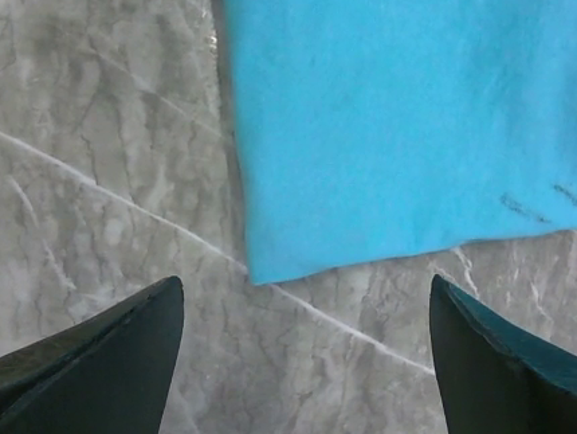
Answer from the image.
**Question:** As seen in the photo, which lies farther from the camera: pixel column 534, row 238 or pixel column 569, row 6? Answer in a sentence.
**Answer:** Pixel column 534, row 238 sits farther back.

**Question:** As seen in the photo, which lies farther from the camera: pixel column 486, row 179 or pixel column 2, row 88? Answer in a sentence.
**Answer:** Pixel column 486, row 179 sits farther back.

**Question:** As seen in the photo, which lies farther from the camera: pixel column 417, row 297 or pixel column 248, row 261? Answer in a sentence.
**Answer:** Pixel column 417, row 297 sits farther back.

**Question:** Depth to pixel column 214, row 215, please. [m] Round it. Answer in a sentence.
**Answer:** Its depth is about 0.21 metres.

